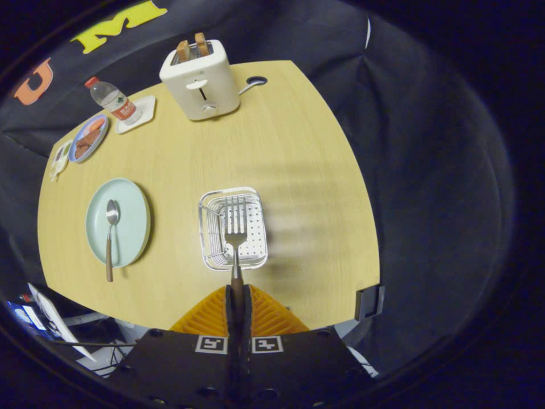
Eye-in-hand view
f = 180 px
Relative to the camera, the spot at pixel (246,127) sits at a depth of 14.0 in.
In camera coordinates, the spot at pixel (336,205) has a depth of 12.4 in.
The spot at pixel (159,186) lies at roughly 12.3 in from the camera.
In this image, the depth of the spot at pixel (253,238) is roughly 11.6 in.
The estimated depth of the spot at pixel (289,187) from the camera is 12.7 in.
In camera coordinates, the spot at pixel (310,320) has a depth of 10.3 in.
